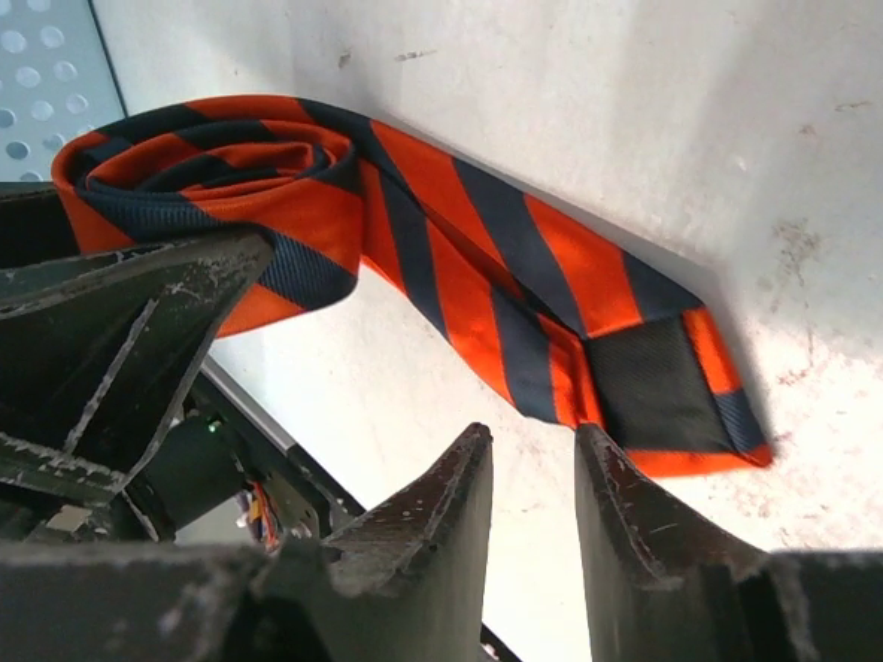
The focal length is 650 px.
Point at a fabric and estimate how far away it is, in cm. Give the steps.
Location: (591, 342)
Endpoints: (63, 150), (736, 370)
Size in the image = sqrt((736 - 63)^2 + (370 - 150)^2) = 708 px
Physical size ≈ 19.2 cm
Distance = focal length * physical size / size in the image = 650 * 19.2 / 708 = 17.6 cm
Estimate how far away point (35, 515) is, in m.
0.162
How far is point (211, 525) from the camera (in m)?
0.454
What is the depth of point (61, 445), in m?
0.158
